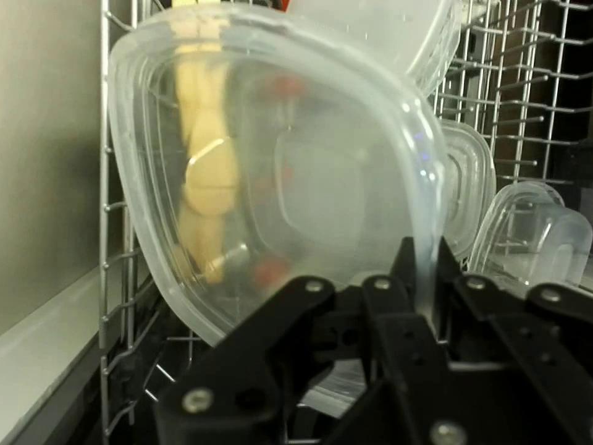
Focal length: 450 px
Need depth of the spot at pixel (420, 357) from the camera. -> about 8.9cm
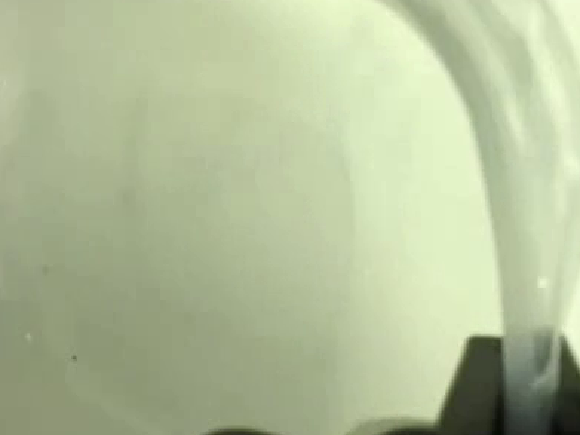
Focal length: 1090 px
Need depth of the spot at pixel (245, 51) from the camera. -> about 24.6cm
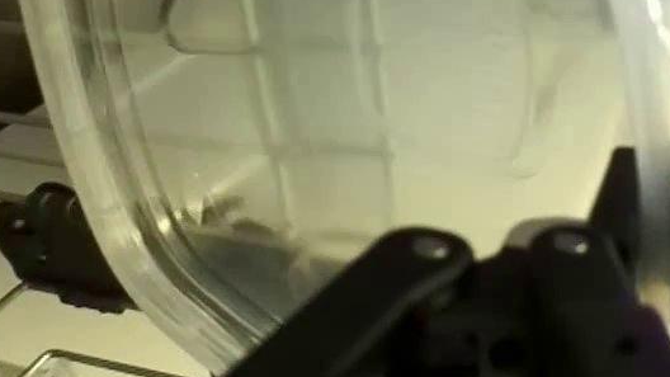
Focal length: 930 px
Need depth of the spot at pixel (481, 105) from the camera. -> about 21.3cm
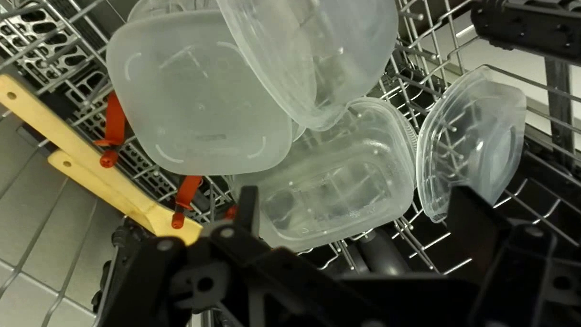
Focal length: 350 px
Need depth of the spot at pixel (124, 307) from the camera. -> about 8.3cm
